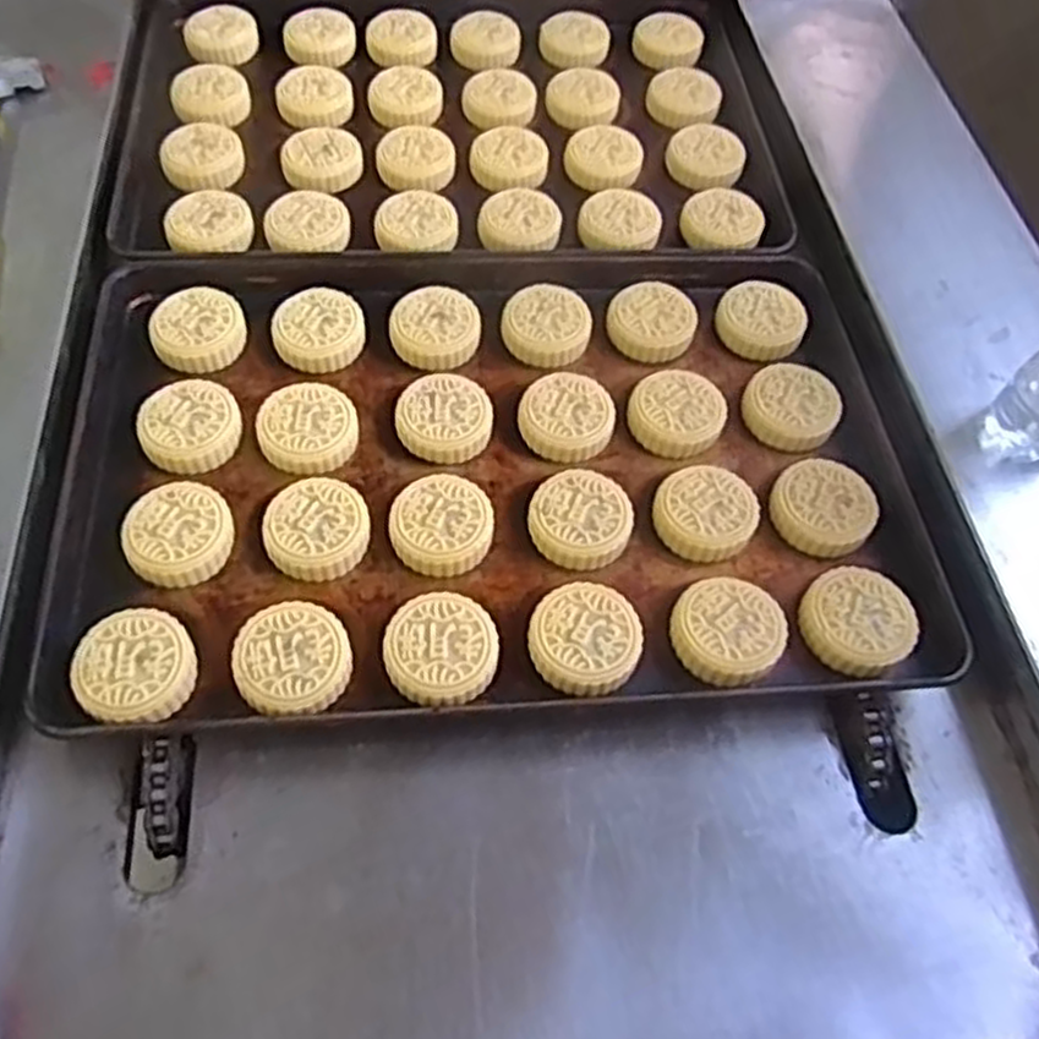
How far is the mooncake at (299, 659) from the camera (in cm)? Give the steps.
Edge pixels: (230, 659), (353, 659)
True size ≈ 7.7 cm
Size in pixels = 353 - 230 = 123 px
Focal length ≈ 920 px
Depth = focal length · true size / size in pixels = 920 · 7.7 / 123 = 57.6 cm
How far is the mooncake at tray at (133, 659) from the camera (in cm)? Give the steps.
Edge pixels: (68, 671), (198, 671)
True size ≈ 8.1 cm
Size in pixels = 198 - 68 = 130 px
Depth = focal length · true size / size in pixels = 920 · 8.1 / 130 = 57.3 cm
